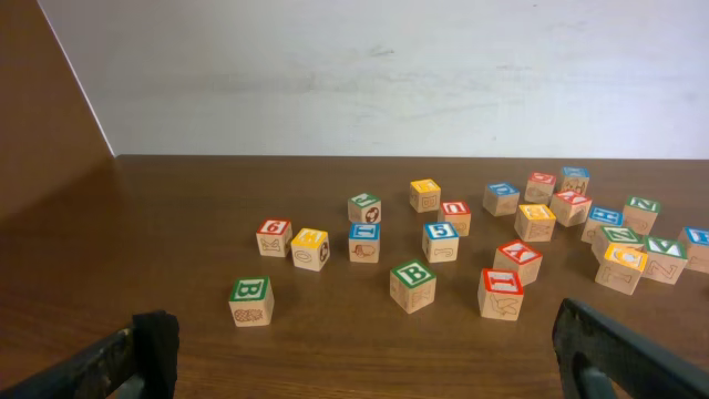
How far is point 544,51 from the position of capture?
0.51 metres

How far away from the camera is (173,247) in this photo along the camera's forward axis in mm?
426

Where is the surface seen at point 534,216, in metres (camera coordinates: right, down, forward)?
(0.197, 0.018, 0.392)

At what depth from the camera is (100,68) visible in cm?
61.0

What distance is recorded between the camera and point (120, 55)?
59.5 centimetres

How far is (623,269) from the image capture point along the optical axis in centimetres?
32.1

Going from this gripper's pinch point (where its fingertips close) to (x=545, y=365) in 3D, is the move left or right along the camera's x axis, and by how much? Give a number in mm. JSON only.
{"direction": "right", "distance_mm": 146}

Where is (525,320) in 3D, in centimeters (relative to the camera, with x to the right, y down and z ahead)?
(14.7, 10.4, 30.9)

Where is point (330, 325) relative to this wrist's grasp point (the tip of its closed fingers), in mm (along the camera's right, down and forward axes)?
(-20, 75, 219)

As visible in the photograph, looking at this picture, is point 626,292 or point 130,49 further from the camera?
point 130,49

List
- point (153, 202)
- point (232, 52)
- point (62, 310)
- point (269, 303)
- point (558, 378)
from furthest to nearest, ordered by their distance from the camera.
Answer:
1. point (232, 52)
2. point (153, 202)
3. point (62, 310)
4. point (269, 303)
5. point (558, 378)

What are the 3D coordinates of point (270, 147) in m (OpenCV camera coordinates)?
(-0.152, -0.095, 0.650)

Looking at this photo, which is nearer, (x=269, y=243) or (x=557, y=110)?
(x=269, y=243)

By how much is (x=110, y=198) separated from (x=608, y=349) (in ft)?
2.08

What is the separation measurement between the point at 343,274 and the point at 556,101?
16.98 inches

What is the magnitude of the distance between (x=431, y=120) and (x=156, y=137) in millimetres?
502

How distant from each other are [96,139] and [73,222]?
24.6 centimetres

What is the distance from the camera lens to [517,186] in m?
0.52

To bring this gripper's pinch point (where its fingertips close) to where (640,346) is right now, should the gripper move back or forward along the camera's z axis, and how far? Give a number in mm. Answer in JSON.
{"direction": "back", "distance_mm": 27}

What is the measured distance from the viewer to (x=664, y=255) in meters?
0.33

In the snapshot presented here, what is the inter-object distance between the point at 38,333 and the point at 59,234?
18.9 centimetres

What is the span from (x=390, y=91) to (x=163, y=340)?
0.54 meters

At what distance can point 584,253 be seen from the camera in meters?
0.38

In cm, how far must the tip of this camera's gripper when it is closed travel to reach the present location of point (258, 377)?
21.8

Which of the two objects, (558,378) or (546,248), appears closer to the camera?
(558,378)

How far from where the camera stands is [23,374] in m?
0.28

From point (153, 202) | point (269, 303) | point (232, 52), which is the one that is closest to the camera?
point (269, 303)
